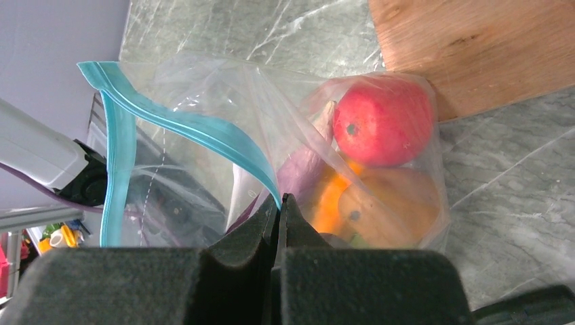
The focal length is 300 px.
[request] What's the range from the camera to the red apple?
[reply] 217 mm
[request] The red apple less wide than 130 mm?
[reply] yes
